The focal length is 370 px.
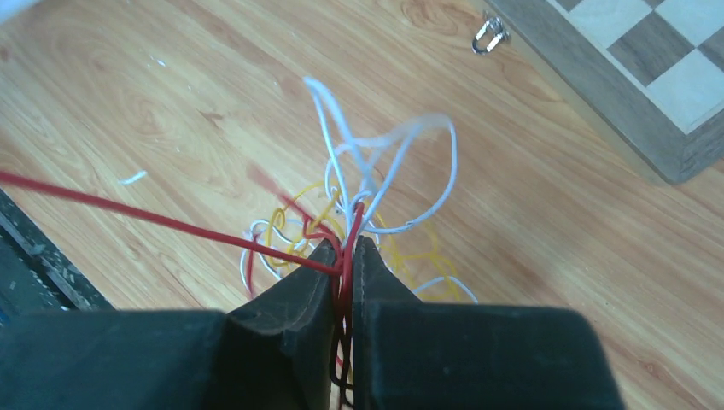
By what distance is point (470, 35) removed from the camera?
0.253m

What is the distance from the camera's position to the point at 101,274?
1.131ft

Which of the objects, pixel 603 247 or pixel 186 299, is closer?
pixel 603 247

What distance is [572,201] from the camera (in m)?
0.238

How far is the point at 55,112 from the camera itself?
357 mm

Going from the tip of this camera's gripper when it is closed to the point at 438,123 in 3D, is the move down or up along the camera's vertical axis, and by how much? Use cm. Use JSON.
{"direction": "up", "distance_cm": 7.4}

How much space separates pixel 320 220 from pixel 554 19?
20.2 cm

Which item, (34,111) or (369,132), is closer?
(369,132)

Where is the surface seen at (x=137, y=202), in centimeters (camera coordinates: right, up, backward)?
(-20.2, 0.0, -33.2)

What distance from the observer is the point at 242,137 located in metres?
0.302

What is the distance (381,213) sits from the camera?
0.893ft

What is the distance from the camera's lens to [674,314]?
22.4cm

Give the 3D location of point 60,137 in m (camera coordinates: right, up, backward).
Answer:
(-0.293, 0.065, -0.356)

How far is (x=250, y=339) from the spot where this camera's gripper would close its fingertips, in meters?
0.107

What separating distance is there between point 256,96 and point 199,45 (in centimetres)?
7.3

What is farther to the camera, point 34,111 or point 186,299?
point 34,111

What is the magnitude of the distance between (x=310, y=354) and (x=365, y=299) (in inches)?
0.68

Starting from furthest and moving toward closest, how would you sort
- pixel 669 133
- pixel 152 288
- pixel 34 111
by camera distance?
pixel 34 111 → pixel 152 288 → pixel 669 133

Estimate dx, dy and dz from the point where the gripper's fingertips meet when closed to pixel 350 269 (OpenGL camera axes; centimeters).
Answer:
(0.3, -0.3, 3.5)

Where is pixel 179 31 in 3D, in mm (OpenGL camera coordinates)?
(-156, 150, -317)

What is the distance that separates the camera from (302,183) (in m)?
0.288

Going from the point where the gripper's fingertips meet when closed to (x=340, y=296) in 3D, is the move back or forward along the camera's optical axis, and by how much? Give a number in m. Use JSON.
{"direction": "back", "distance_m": 0.041}

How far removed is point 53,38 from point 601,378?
0.489m

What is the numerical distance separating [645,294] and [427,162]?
161 millimetres

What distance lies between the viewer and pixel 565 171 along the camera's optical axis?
0.239m

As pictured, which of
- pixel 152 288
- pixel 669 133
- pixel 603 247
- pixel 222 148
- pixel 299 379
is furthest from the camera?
pixel 152 288

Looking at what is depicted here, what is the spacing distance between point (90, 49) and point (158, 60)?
0.081 m
